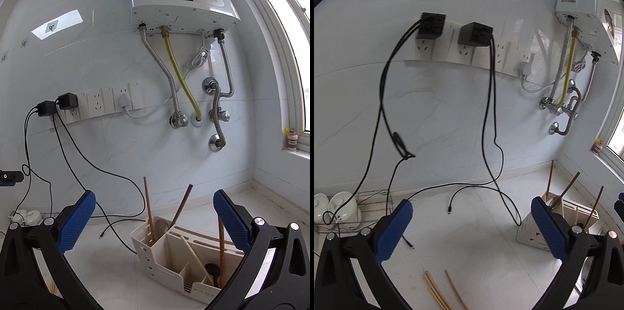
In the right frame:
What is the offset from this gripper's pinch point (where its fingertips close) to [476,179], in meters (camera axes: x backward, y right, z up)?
(-0.410, 0.025, -0.052)

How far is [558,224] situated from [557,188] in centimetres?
68.5

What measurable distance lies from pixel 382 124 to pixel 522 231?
463mm

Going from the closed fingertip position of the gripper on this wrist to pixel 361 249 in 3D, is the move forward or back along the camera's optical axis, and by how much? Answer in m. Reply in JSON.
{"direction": "back", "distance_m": 0.082}

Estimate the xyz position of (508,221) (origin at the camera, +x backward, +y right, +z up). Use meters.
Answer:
(-0.440, 0.132, -0.221)

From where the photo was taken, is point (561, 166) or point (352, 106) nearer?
point (352, 106)

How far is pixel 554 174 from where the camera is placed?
2.346 ft

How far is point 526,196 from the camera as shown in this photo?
0.548 m

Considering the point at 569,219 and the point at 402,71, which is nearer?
the point at 402,71

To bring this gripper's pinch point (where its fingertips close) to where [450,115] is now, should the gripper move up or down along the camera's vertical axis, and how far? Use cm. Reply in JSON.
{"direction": "up", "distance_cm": 13.6}

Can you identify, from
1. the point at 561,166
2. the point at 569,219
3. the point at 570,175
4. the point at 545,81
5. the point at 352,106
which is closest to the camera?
the point at 352,106

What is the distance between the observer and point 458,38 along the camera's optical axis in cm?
22.6

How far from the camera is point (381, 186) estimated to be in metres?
0.375

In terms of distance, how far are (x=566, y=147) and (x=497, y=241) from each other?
65.5 cm

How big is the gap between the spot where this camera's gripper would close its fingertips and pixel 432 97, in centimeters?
25.2

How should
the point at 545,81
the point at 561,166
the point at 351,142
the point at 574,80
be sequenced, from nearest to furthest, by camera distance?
the point at 351,142, the point at 545,81, the point at 574,80, the point at 561,166

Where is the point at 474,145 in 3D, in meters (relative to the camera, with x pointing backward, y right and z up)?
(-0.439, 0.015, 0.030)

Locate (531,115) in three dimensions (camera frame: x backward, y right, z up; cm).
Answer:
(-46.0, 21.2, 13.6)

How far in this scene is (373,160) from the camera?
0.322m

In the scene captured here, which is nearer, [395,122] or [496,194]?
[395,122]

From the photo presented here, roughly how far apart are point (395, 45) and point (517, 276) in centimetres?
61.1

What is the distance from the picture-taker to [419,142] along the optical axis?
1.166 feet

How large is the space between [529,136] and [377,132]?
498 millimetres

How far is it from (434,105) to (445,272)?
0.408m

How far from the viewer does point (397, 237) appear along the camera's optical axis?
0.250 ft

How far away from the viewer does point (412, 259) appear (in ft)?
0.941

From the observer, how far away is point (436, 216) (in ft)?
1.359
